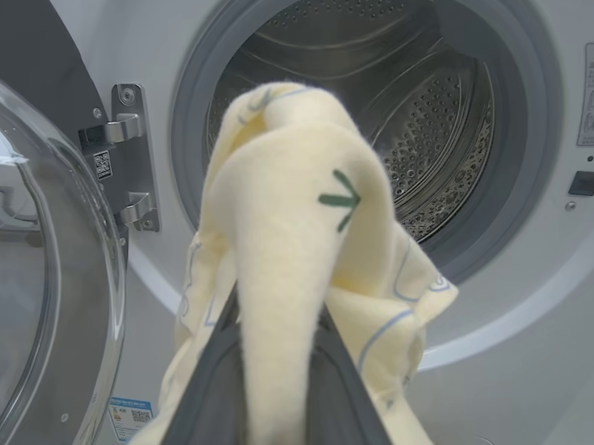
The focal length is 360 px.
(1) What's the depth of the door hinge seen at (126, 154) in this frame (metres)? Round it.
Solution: 0.30 metres.
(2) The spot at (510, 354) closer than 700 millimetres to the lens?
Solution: Yes.
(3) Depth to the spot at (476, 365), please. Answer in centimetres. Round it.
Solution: 41 centimetres.
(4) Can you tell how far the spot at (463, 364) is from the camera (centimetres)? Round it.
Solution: 41 centimetres.
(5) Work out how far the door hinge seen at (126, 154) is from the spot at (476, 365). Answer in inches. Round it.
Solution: 16 inches.
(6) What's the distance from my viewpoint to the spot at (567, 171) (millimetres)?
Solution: 326 millimetres.
